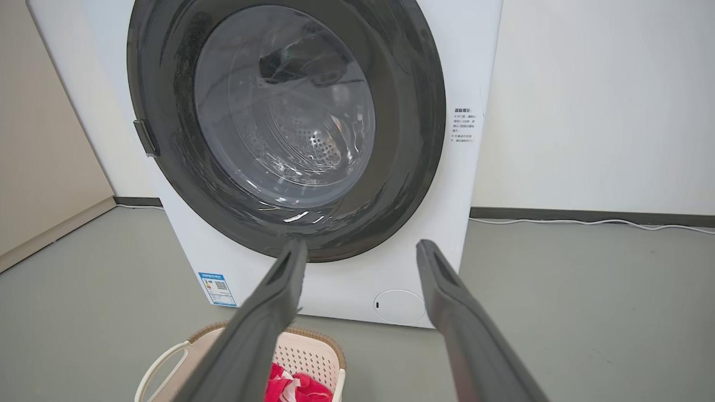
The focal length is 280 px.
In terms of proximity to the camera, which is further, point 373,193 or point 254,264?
point 254,264

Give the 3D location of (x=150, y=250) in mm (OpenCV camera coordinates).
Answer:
(-747, 181, 980)

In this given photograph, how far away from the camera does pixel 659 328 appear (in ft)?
1.838

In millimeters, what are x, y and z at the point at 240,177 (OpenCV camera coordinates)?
(-210, -43, 496)

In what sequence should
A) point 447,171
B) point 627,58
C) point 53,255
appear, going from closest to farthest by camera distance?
1. point 447,171
2. point 627,58
3. point 53,255

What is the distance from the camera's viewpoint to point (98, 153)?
1.144 meters

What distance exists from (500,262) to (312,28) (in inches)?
30.09

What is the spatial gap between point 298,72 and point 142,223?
1.151m

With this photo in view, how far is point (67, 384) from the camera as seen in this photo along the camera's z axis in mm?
561

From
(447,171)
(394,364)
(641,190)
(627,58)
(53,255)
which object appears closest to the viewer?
(447,171)

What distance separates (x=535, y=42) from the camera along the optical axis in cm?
69.9

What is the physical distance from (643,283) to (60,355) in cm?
147.4

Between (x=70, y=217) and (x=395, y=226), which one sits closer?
(x=395, y=226)

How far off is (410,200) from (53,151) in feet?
4.473

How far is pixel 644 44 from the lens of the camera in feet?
2.124

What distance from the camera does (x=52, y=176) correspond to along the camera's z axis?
0.993m

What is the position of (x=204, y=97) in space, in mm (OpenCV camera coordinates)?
(-250, -172, 447)

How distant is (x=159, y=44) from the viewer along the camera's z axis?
0.389 metres

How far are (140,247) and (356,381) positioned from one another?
0.952 m

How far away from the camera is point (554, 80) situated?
2.404 ft

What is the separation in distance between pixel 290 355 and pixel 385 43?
21.02 inches

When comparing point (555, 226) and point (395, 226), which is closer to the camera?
point (395, 226)

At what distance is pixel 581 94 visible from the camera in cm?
73.5
